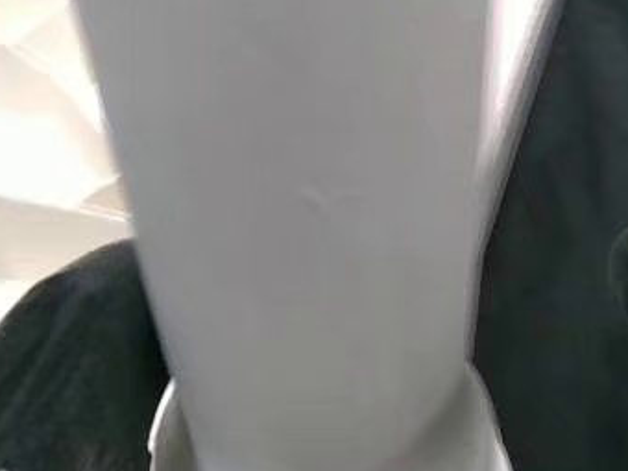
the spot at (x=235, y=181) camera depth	2in
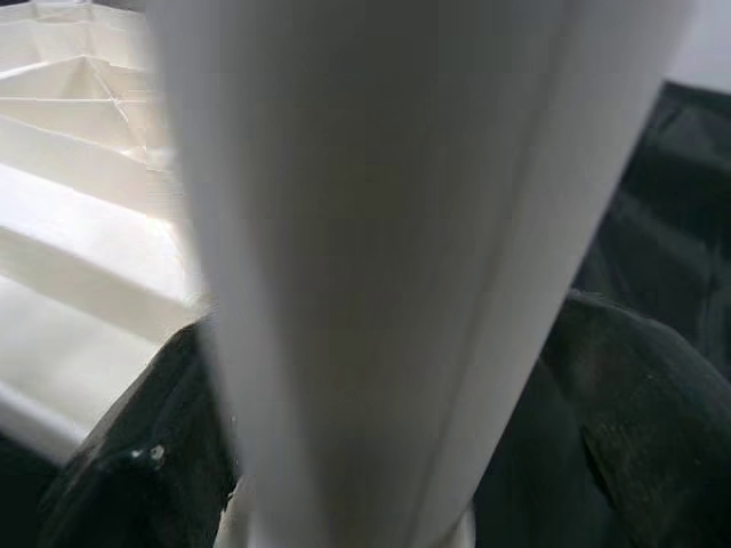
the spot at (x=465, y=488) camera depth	3in
